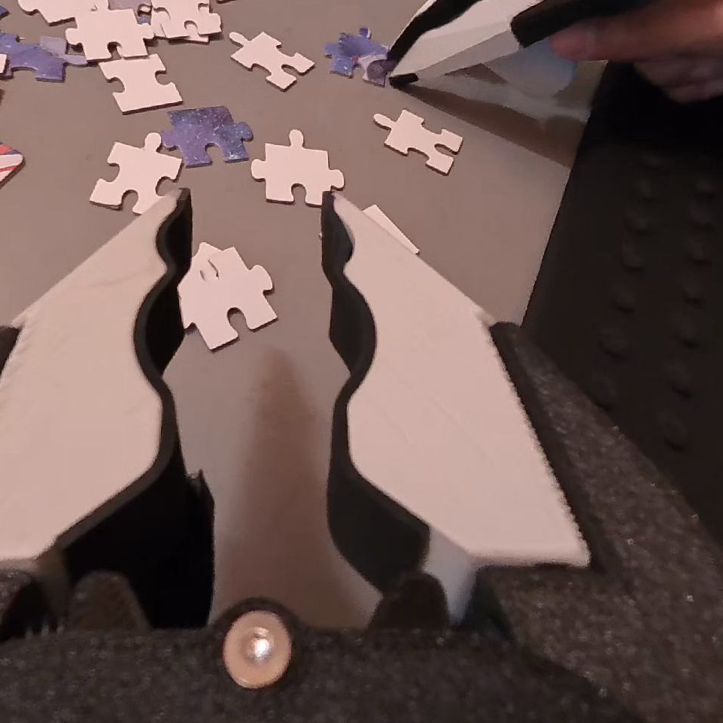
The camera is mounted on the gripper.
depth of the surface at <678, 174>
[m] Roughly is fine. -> Its depth is about 0.28 m.
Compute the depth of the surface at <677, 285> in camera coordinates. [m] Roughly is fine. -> The camera is 0.25 m from the surface at <677, 285>.
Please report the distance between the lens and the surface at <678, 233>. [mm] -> 265 mm.
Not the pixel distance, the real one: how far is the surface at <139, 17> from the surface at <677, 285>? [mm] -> Roughly 257 mm in a straight line.
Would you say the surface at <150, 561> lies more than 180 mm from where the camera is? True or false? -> false
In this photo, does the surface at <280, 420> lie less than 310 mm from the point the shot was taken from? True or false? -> true
